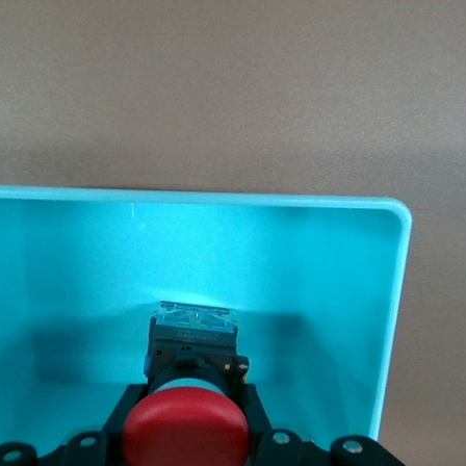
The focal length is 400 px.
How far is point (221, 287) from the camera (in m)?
0.188
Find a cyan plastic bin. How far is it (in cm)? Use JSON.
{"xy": [25, 290], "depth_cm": 18.0}
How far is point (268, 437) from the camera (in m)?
0.115
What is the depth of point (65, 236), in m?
0.177
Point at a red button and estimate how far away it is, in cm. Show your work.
Pixel: (185, 436)
Edges: (123, 443), (249, 443)
Size in pixels = 249 - 123 = 126 px
Real size ~ 3.7 cm
Distance = focal length * real size / size in pixels = 400 * 3.7 / 126 = 11.7 cm
